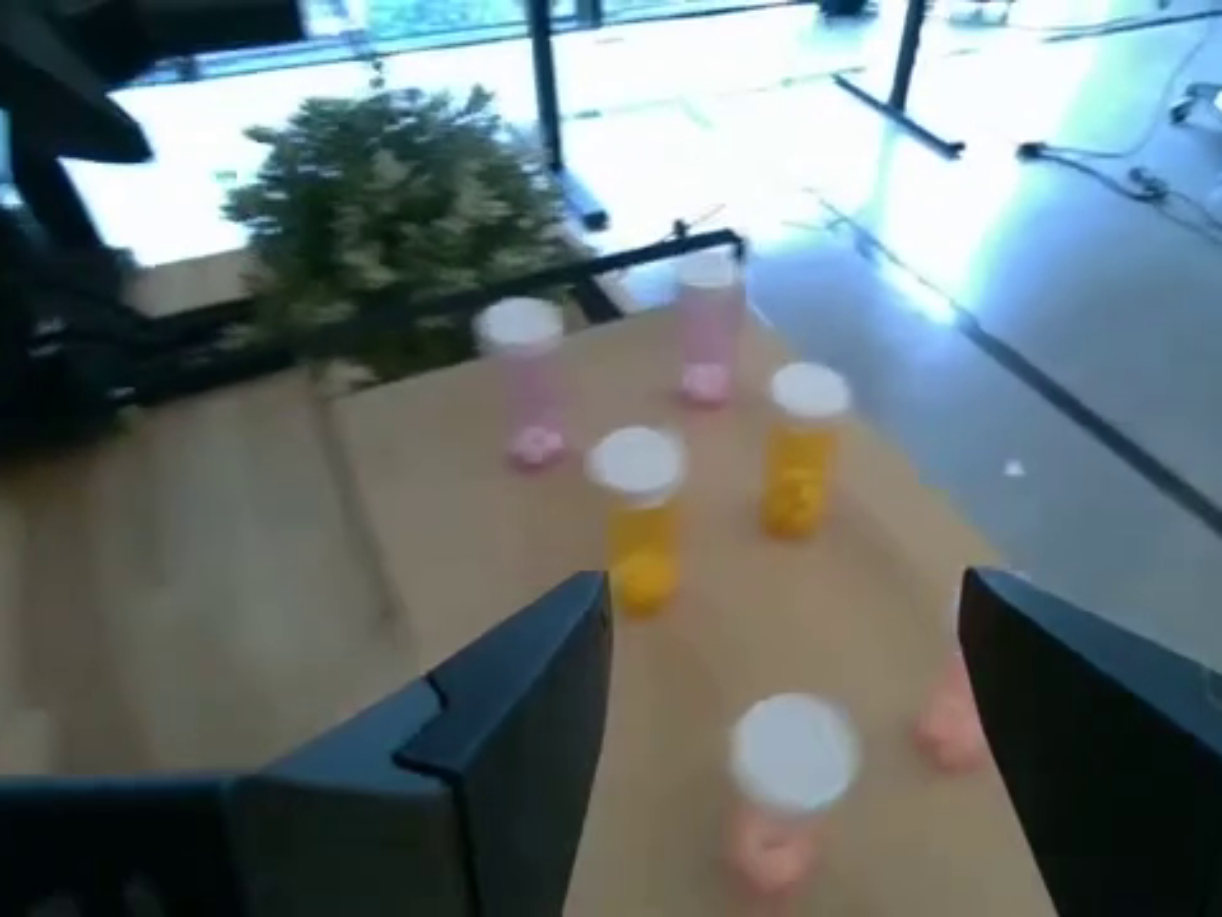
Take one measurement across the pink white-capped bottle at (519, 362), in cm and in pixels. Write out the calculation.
Real size ≈ 6.3 cm
Edge pixels: (518, 299), (522, 464)
Apparent size = √((522 - 518)² + (464 - 299)²) = 165 px
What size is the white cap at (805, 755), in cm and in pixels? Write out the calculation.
Real size ≈ 2.7 cm
Edge pixels: (731, 755), (859, 755)
Apparent size = 859 - 731 = 128 px
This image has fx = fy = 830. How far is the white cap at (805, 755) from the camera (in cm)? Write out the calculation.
Distance from the camera = focal length × real size / apparent size = 830 × 2.7 / 128 = 17.5 cm
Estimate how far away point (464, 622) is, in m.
0.266
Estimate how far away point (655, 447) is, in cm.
24.0
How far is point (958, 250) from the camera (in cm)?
243.6
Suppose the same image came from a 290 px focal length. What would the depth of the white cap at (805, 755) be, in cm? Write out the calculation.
Distance from the camera = focal length × real size / apparent size = 290 × 2.7 / 128 = 6.1 cm
